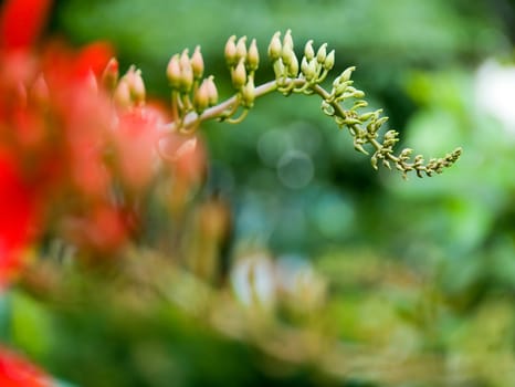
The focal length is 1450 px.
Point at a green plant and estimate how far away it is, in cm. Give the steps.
Location: (286, 83)
Endpoints: (130, 70), (459, 149)
Span in the image = sqrt((459 - 130)^2 + (149 - 70)^2) = 338 px
Real span: about 14.9 cm
Distance = focal length * real span / span in the image = 1450 * 14.9 / 338 = 63.9 cm
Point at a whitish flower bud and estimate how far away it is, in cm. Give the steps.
Location: (186, 72)
Endpoints: (185, 50), (187, 91)
Span in the image = sqrt((187 - 185)^2 + (91 - 50)^2) = 41 px
Real span: about 1.8 cm
Distance = focal length * real span / span in the image = 1450 * 1.8 / 41 = 63.7 cm
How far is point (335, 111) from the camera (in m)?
0.630
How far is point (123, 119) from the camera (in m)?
0.621
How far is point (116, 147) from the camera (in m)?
0.613
